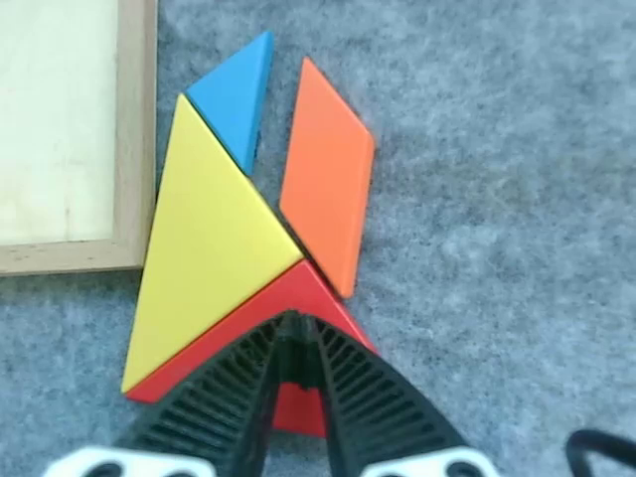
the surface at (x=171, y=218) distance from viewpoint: 13.8 cm.
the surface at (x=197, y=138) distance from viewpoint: 14.0 cm.
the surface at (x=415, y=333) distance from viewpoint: 13.0 cm.
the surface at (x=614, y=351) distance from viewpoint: 12.2 cm.
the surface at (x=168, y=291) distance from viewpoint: 13.5 cm.
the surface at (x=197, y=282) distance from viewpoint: 13.3 cm.
